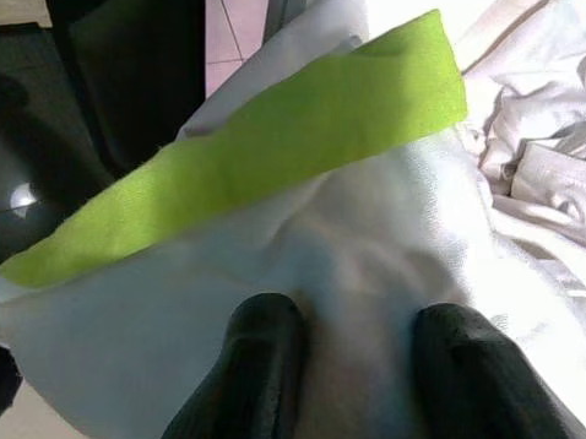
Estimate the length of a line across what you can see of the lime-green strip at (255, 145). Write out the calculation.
Physical span ≈ 11.2 cm
Endpoints: (58, 228), (454, 63)
Span in pixels = √((454 - 58)² + (228 - 63)²) = 429 px
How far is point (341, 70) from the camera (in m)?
0.115
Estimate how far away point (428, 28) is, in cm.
11.4
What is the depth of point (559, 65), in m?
0.219
